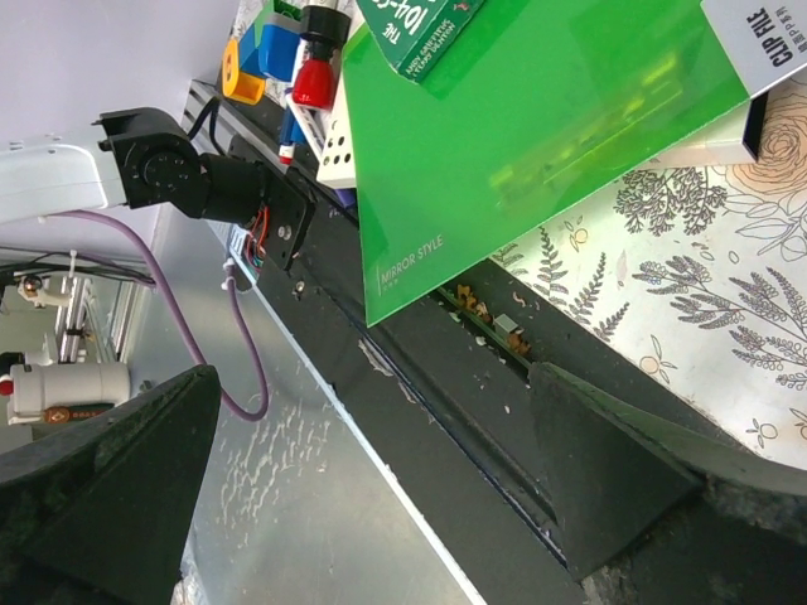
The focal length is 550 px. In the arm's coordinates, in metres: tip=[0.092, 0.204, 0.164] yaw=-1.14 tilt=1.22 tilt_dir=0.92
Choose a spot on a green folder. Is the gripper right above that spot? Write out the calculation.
Green folder: at (573, 82)
Spot straight below the gripper: (655, 369)
Error right in the image ≈ -0.021 m
Error up in the image ≈ 0.141 m
Image right, in the arm's axes = (cos(yaw), sin(yaw)) = (cos(-1.14), sin(-1.14)) = (0.418, -0.909)
Image up, in the arm's axes = (-sin(yaw), cos(yaw)) = (0.909, 0.418)
Move = error right × image right + error up × image up = -0.021 × (0.418, -0.909) + 0.141 × (0.909, 0.418) = (0.119, 0.078) m
Goal = tip + move = (0.092, 0.204) + (0.119, 0.078) = (0.211, 0.282) m
Distance to move = √(0.119² + 0.078²) = 0.142 m
Lined up (within 0.02 m)? 0.142 ≥ 0.02, so no
